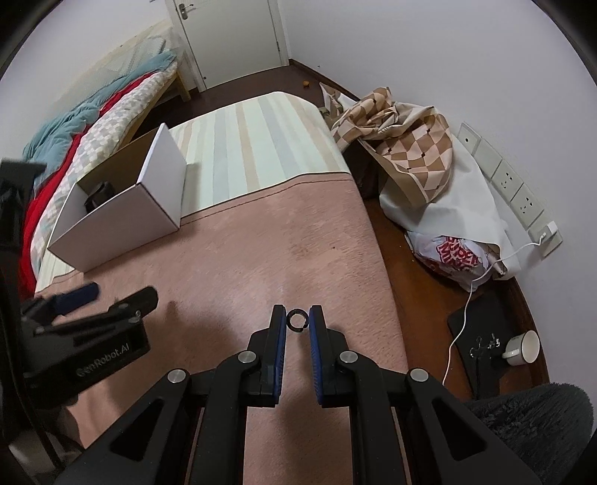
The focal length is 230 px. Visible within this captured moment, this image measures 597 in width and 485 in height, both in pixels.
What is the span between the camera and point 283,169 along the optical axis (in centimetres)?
23.2

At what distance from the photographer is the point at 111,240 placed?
0.613ft

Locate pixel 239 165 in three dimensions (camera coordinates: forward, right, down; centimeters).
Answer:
(24.7, -6.6, -10.1)

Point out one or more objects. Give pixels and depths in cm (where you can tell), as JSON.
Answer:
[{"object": "white cable", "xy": [464, 317]}, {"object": "black mat", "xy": [481, 336], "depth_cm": 45.0}, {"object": "striped cloth", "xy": [253, 149], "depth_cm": 25.9}, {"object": "plastic bag", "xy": [454, 257], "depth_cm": 44.0}, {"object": "cup", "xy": [522, 347]}]

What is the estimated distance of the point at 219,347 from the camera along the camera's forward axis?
152mm

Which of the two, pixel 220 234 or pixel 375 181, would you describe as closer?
pixel 220 234

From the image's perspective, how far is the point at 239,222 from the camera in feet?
0.672

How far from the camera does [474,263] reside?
1.366 feet

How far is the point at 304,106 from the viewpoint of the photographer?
0.291 metres

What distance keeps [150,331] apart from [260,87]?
1939mm

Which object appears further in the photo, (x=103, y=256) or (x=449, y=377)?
(x=449, y=377)

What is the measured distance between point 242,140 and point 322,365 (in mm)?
287

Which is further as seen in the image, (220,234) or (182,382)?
(220,234)

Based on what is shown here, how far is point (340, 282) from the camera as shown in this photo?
0.165 metres

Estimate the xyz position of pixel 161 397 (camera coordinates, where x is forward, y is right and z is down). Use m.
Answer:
(0.050, -0.040, 0.043)

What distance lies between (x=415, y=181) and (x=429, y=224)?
128 millimetres

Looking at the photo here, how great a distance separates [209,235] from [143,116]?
112.9cm

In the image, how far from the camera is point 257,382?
0.220 ft
